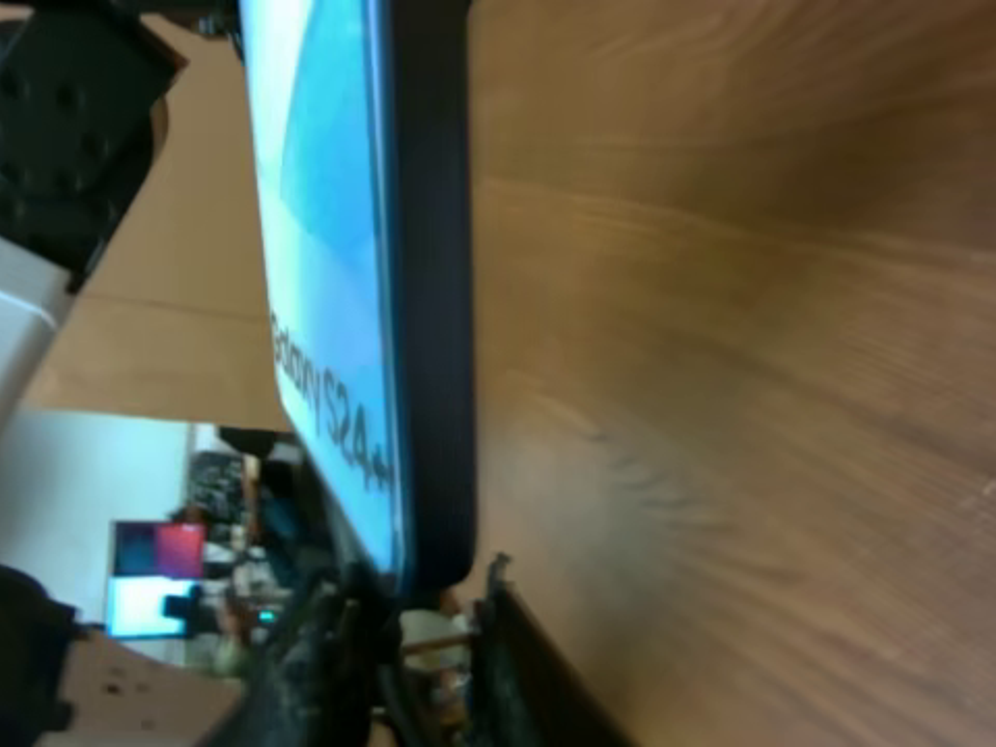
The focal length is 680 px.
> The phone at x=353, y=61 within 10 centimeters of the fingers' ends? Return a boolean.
True
